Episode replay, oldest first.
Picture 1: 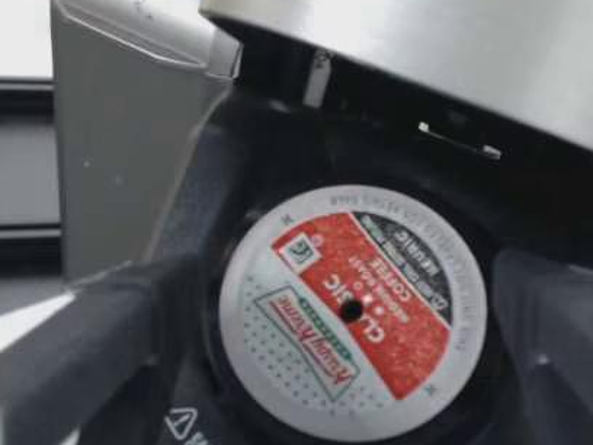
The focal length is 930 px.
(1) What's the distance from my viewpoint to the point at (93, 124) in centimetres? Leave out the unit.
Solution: 27.3
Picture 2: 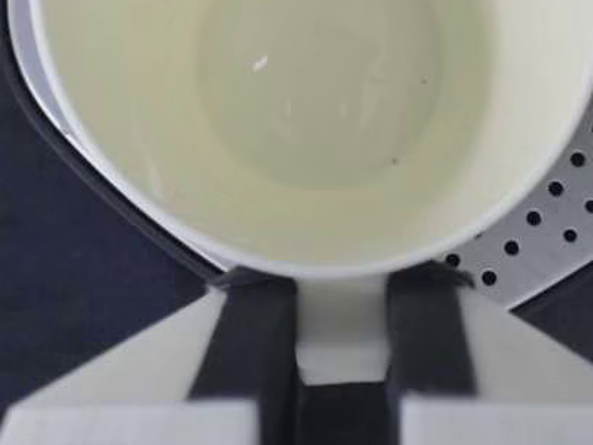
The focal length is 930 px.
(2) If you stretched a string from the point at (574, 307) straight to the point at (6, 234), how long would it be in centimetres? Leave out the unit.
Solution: 15.0
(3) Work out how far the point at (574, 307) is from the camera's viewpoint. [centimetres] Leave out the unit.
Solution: 24.2
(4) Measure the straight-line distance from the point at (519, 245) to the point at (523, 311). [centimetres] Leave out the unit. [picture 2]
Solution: 1.5
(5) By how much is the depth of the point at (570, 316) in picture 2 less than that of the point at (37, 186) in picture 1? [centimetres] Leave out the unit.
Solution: 37.9
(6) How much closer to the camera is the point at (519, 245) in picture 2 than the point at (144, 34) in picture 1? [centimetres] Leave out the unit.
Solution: 3.9
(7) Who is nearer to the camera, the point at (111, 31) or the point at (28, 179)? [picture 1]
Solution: point at (111, 31)
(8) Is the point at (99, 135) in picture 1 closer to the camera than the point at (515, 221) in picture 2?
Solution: nope
